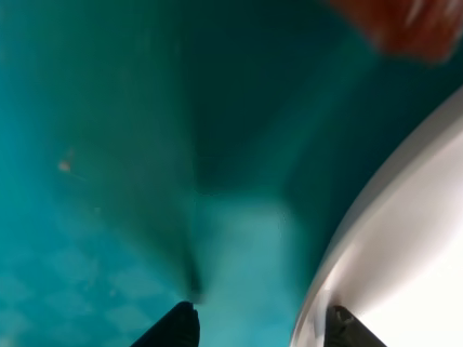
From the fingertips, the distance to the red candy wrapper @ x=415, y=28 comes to 77 millimetres.
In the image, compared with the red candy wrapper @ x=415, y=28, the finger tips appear lower.
